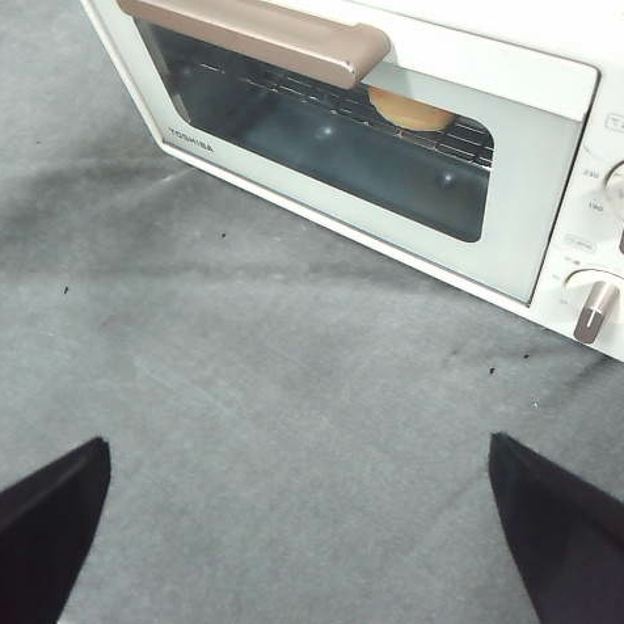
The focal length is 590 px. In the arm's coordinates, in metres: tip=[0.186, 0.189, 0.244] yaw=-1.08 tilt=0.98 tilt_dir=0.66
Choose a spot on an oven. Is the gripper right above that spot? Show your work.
Oven: pixel (498, 197)
Spot straight below the gripper: (397, 605)
Offset right in the image ≈ 0.071 m
Offset up in the image ≈ 0.157 m
Image right, in the arm's axes = (cos(yaw), sin(yaw)) = (cos(-1.08), sin(-1.08)) = (0.471, -0.882)
Image up, in the arm's axes = (-sin(yaw), cos(yaw)) = (0.882, 0.471)
Move = offset right · image right + offset up · image up = 0.071 · (0.471, -0.882) + 0.157 · (0.882, 0.471) = (0.172, 0.011) m
Goal = tip + move = (0.186, 0.189) + (0.172, 0.011) = (0.358, 0.200) m
Distance to move = √(0.172² + 0.011²) = 0.172 m
Lined up (within 0.02 m)? 0.172 ≥ 0.02, so no
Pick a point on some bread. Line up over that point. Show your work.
Bread: pixel (409, 110)
Spot straight below the gripper: (397, 605)
Offset right in the image ≈ 0.036 m
Offset up in the image ≈ 0.220 m
Image right, in the arm's axes = (cos(yaw), sin(yaw)) = (cos(-1.08), sin(-1.08)) = (0.471, -0.882)
Image up, in the arm's axes = (-sin(yaw), cos(yaw)) = (0.882, 0.471)
Move = offset right · image right + offset up · image up = 0.036 · (0.471, -0.882) + 0.220 · (0.882, 0.471) = (0.211, 0.072) m
Goal = tip + move = (0.186, 0.189) + (0.211, 0.072) = (0.397, 0.261) m
Distance to move = √(0.211² + 0.072²) = 0.223 m
Lined up before the move (within 0.02 m)? 0.223 ≥ 0.02, so no
